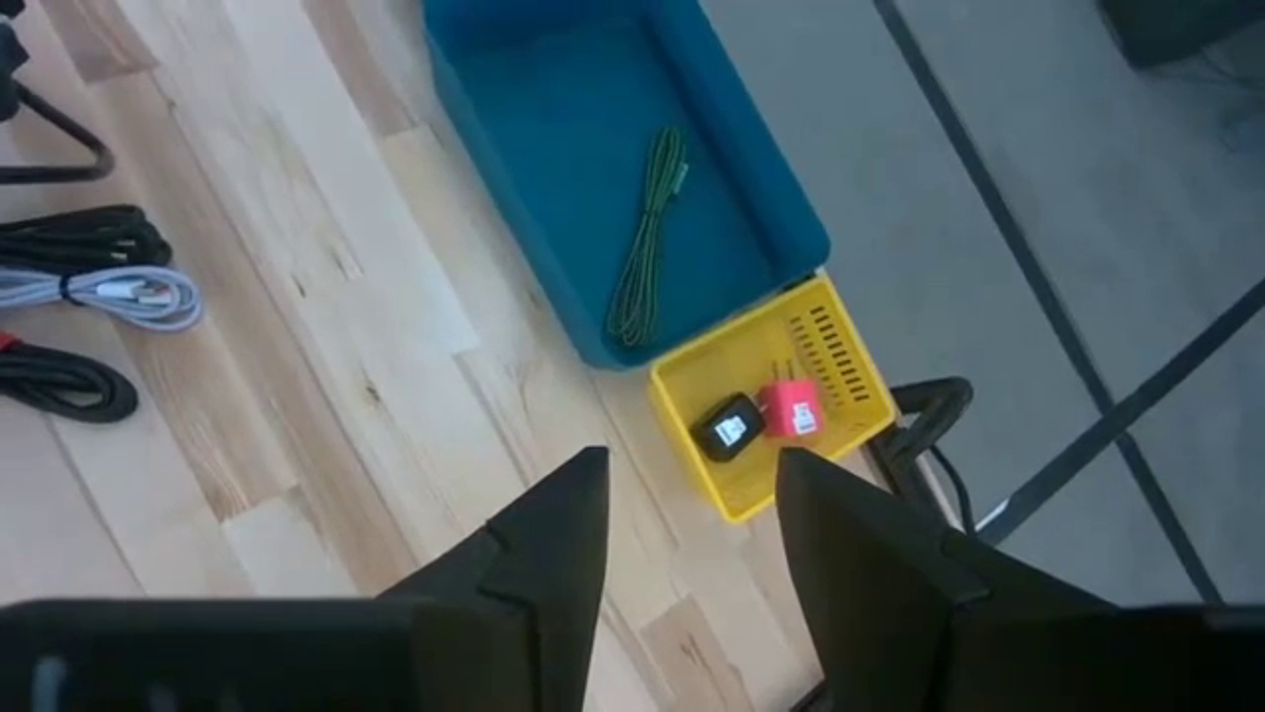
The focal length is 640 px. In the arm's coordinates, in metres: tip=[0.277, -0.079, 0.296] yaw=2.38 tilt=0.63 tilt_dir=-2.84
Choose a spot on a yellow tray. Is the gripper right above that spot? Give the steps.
Yellow tray: pixel (728, 368)
Spot straight below the gripper: (489, 476)
Offset right in the picture ~ 0.169 m
Offset up in the picture ~ 0.078 m
Picture right, in the arm's axes = (cos(yaw), sin(yaw)) = (cos(2.38), sin(2.38)) = (-0.724, 0.690)
Picture up, in the arm's axes = (-sin(yaw), cos(yaw)) = (-0.690, -0.724)
Move = offset right * picture right + offset up * picture up = 0.169 * (-0.724, 0.690) + 0.078 * (-0.690, -0.724) = (-0.176, 0.060) m
New position = tip + move = (0.277, -0.079) + (-0.176, 0.060) = (0.101, -0.019) m
Distance to move = sqrt((-0.176)**2 + 0.060**2) = 0.186 m
Lined up (within 0.02 m)? 0.186 >= 0.02, so no
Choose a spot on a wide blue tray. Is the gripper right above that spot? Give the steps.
Wide blue tray: pixel (591, 137)
Spot straight below the gripper: (489, 476)
Offset right in the picture ~ 0.065 m
Offset up in the picture ~ 0.245 m
Picture right, in the arm's axes = (cos(yaw), sin(yaw)) = (cos(2.38), sin(2.38)) = (-0.724, 0.690)
Picture up, in the arm's axes = (-sin(yaw), cos(yaw)) = (-0.690, -0.724)
Move = offset right * picture right + offset up * picture up = 0.065 * (-0.724, 0.690) + 0.245 * (-0.690, -0.724) = (-0.216, -0.133) m
New position = tip + move = (0.277, -0.079) + (-0.216, -0.133) = (0.061, -0.212) m
Distance to move = sqrt((-0.216)**2 + (-0.133)**2) = 0.254 m
Lined up (within 0.02 m)? 0.254 >= 0.02, so no
